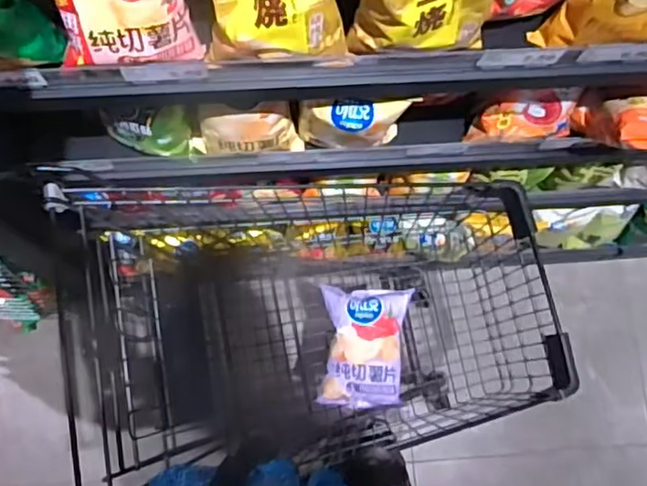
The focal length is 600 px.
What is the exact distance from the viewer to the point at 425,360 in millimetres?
1329

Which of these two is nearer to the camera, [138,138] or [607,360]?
[138,138]

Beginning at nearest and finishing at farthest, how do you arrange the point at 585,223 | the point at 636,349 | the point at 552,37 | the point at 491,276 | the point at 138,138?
the point at 552,37
the point at 138,138
the point at 491,276
the point at 585,223
the point at 636,349

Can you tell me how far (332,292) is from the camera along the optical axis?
105.7 centimetres

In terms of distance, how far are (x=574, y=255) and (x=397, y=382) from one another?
698 mm

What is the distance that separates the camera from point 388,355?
40.16 inches

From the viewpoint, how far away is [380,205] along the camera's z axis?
119.5cm

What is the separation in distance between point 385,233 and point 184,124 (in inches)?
22.78

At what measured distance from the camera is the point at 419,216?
47.78 inches

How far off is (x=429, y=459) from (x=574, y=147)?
89.6cm

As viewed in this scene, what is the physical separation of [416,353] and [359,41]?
841 mm

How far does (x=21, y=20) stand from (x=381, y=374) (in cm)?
73.4

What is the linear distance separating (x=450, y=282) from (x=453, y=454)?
1.928 ft

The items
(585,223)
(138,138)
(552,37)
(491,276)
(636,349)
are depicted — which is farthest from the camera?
(636,349)

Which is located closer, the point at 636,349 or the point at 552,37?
the point at 552,37

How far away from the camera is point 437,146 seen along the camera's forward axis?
942mm

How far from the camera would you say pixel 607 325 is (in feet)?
5.284

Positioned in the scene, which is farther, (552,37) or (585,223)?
(585,223)

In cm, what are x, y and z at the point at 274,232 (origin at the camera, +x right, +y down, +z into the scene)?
(-10.9, -2.1, 130.6)

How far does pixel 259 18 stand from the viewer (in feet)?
1.918

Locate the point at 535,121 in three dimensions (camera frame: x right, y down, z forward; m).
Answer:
(0.298, -0.171, 0.873)

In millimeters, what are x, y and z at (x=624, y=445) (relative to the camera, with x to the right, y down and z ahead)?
(730, 494, 1503)

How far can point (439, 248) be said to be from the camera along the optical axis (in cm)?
125.8
